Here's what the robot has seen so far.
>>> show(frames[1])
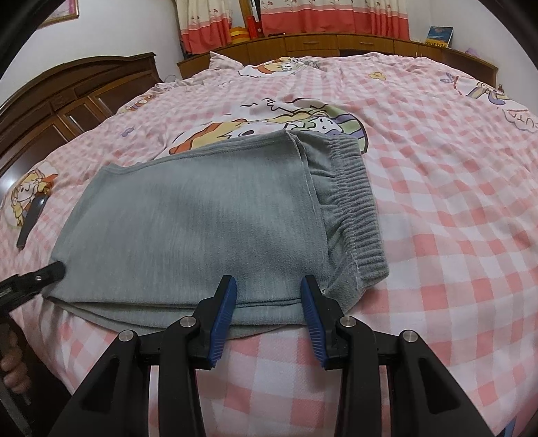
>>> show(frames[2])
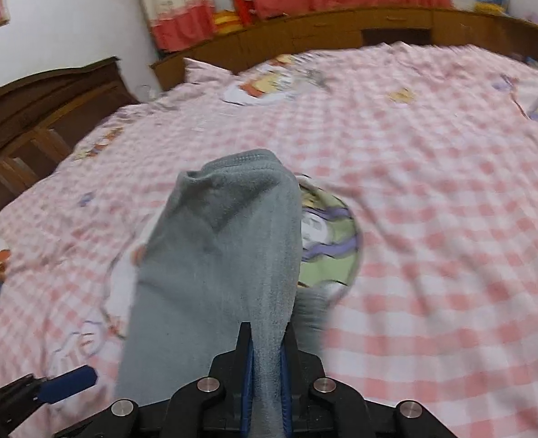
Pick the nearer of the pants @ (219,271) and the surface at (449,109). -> The pants @ (219,271) is closest.
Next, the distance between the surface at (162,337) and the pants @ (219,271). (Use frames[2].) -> That's roughly 5.7 centimeters.
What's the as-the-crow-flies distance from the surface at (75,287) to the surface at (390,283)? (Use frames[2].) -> I'd say 40.8 centimeters.
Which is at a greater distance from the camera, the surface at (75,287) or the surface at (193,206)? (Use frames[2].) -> The surface at (75,287) is deeper.
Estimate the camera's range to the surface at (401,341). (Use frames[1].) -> It's 5.8 centimeters away.
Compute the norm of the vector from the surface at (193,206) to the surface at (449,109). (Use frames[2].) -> Roughly 46.7 centimeters.
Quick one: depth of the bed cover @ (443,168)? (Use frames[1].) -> Roughly 16.0 centimeters.
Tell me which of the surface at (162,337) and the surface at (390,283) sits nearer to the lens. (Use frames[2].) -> It looks like the surface at (162,337) is nearer.
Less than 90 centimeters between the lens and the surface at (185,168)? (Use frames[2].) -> Yes
